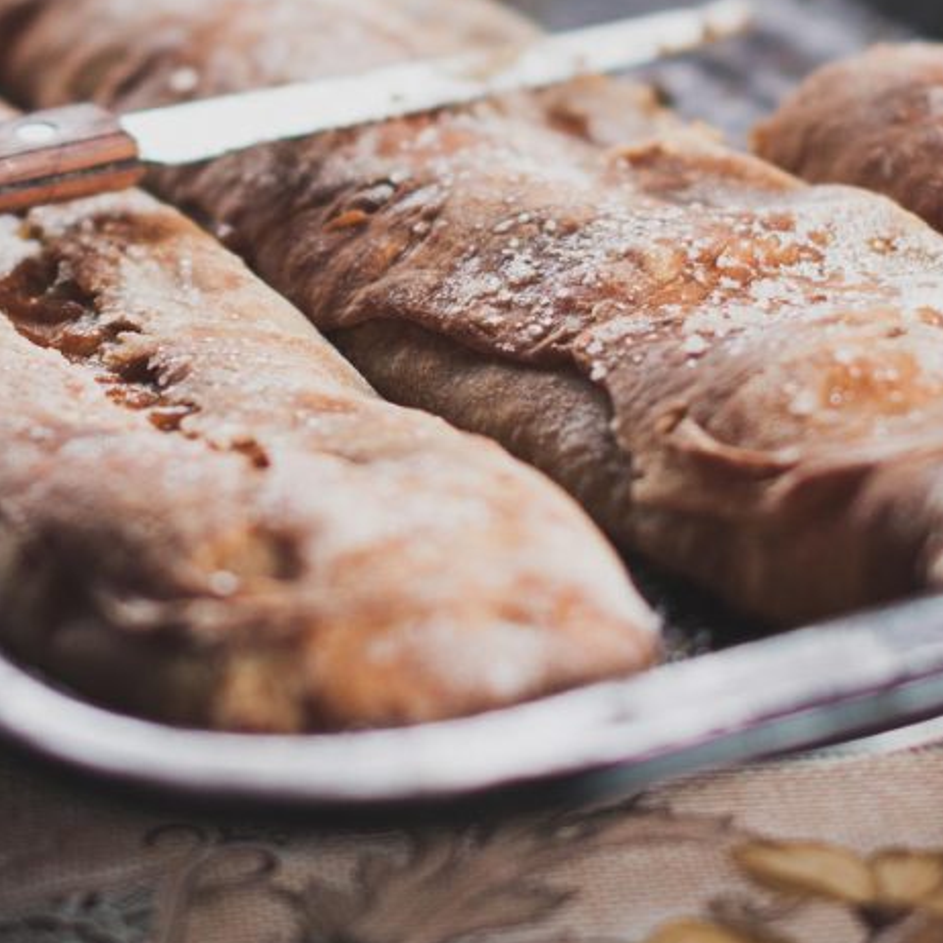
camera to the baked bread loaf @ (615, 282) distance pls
Approx. 60.7 centimetres
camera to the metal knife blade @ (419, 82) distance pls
Approx. 68.4 centimetres
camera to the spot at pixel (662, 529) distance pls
Approx. 57.1 centimetres
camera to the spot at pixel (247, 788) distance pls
Approx. 48.9 centimetres
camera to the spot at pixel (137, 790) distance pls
Approx. 49.3 centimetres
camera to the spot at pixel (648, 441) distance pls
Approx. 57.6 centimetres
